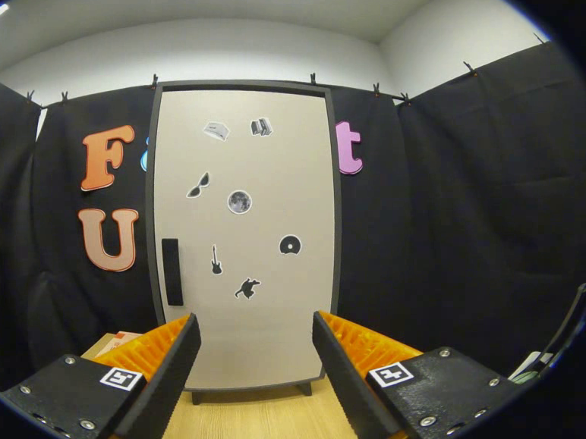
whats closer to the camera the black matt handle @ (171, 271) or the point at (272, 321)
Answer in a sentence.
Between the black matt handle @ (171, 271) and the point at (272, 321), the one closer to the camera is the black matt handle @ (171, 271).
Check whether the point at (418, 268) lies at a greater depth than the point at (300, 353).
yes
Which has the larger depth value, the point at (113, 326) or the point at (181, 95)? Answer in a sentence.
Depth comparison of the point at (113, 326) and the point at (181, 95): the farther is the point at (113, 326).
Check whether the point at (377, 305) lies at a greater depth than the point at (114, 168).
yes
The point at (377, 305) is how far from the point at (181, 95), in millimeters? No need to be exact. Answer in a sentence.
A straight line from the point at (181, 95) to the point at (377, 305) would be 1250 mm long.
